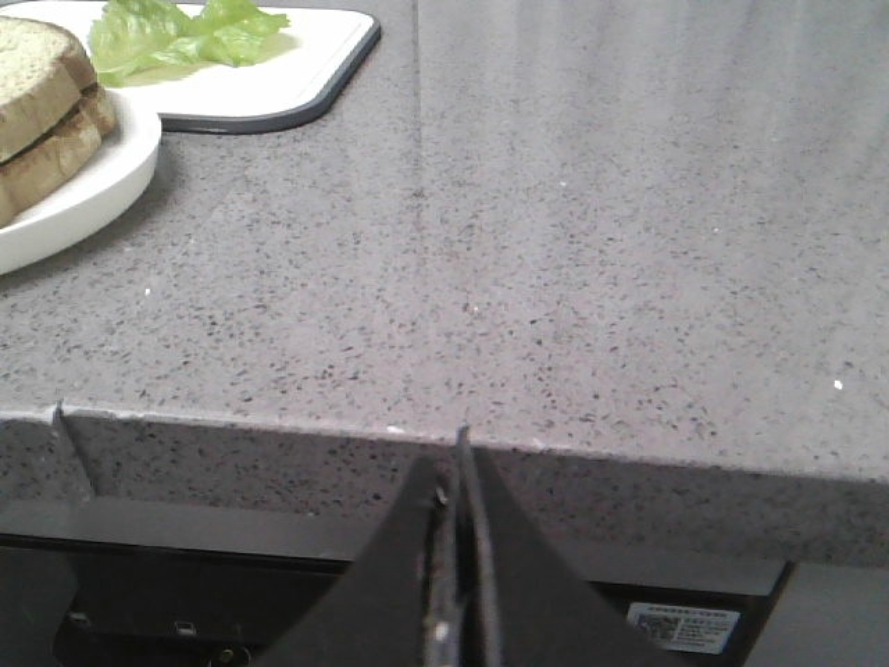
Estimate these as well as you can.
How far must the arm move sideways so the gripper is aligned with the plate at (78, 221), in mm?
138 millimeters to the left
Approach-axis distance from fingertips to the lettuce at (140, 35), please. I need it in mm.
348 millimeters
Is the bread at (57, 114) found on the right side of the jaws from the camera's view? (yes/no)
no
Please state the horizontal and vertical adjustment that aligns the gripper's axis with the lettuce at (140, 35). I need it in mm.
186 millimeters to the left and 84 millimeters up
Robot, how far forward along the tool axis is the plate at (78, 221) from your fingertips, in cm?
15.3 centimeters
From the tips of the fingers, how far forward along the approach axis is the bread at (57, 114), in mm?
204 millimeters
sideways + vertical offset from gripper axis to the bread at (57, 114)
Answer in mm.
166 millimeters to the left and 49 millimeters up
